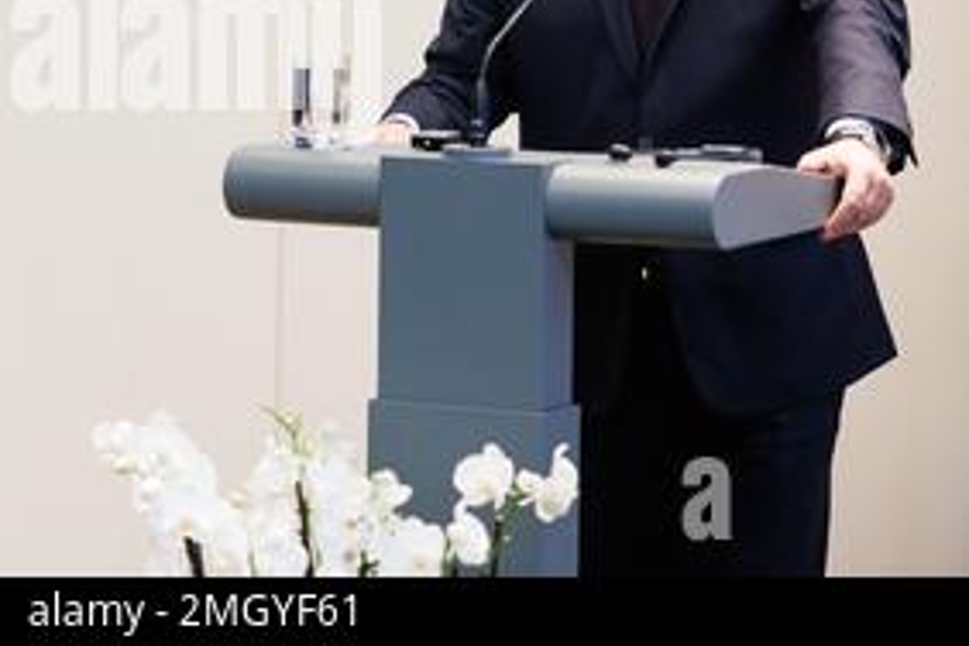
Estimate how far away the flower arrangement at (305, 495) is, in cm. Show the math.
Endpoints: (110, 470), (576, 470)
Real size ~ 34.0 cm
Size in the image = 576 - 110 = 466 px
Focal length ~ 4950 px
Distance from the camera = focal length * real size / size in the image = 4950 * 34.0 / 466 = 361.2 cm
